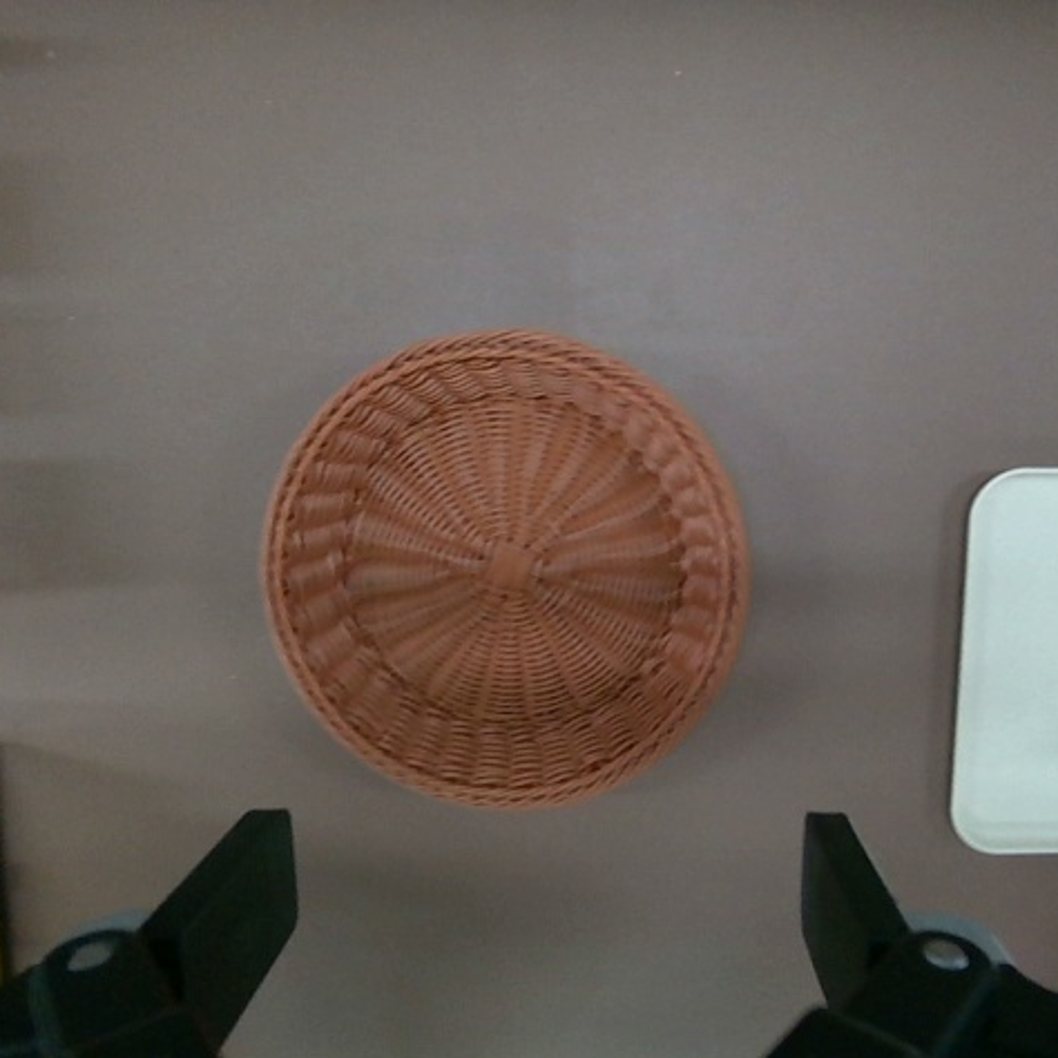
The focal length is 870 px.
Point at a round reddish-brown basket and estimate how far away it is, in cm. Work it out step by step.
Position in the image: (507, 552)
Opposite edges: (264, 569), (746, 569)
Size in the image = 746 - 264 = 482 px
Actual size ≈ 29.1 cm
Depth = focal length · actual size / size in the image = 870 · 29.1 / 482 = 52.5 cm
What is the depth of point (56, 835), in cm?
60.9
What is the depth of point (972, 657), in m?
0.58
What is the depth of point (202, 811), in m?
0.61
